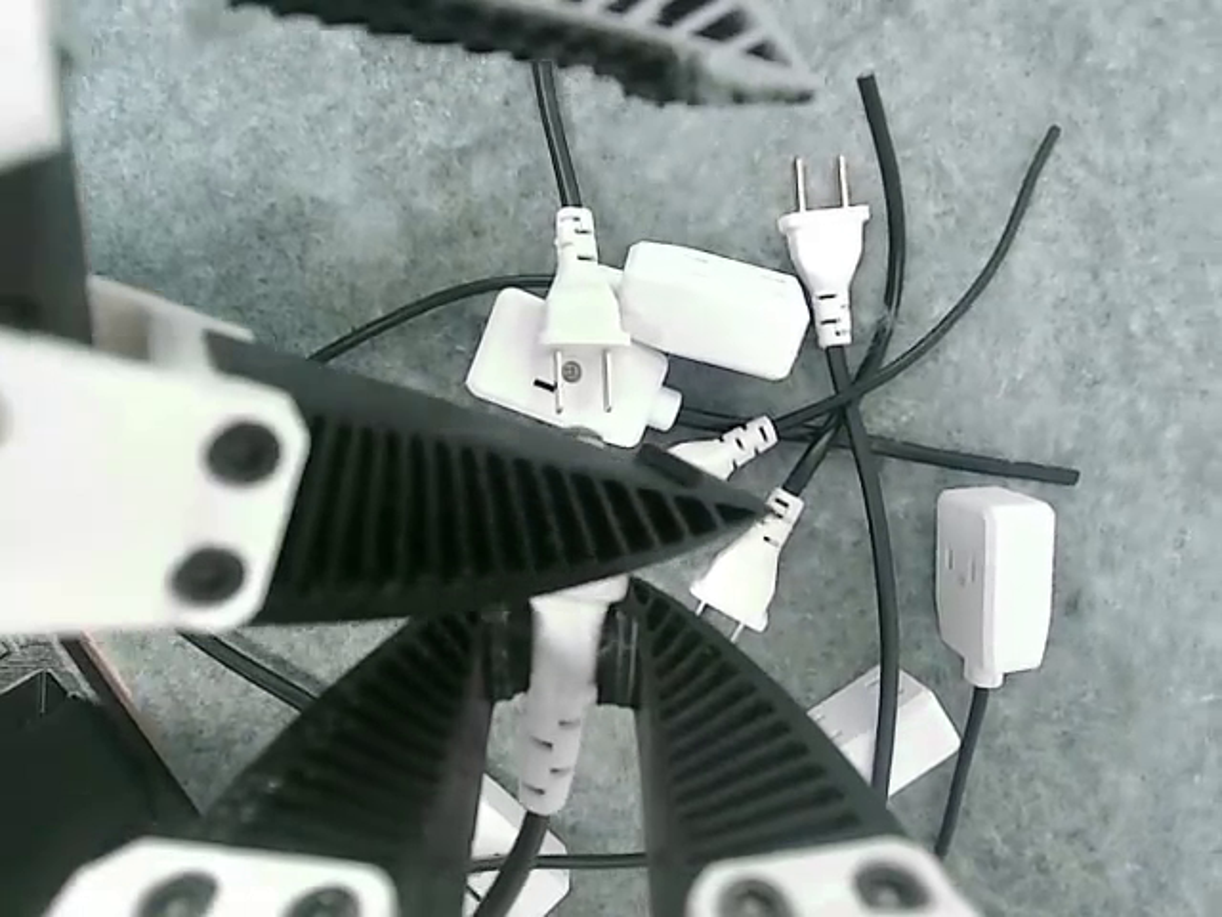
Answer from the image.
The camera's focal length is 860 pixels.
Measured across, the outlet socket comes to 32 millimeters.
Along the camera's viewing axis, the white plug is 128 millimeters out.
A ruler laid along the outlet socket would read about 58 millimeters.
